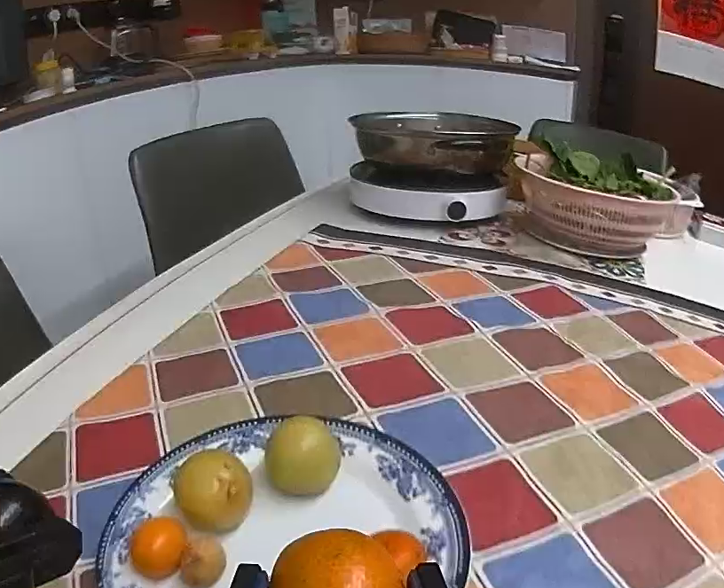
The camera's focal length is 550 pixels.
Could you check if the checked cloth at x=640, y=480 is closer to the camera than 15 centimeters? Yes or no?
No.
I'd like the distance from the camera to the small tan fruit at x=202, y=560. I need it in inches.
9.9 inches.
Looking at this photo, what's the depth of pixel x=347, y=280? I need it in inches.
24.7 inches.
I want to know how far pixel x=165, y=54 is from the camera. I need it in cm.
162.2 centimeters.
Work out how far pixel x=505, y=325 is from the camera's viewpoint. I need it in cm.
53.1 centimeters.
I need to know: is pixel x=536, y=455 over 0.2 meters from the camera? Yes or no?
Yes.
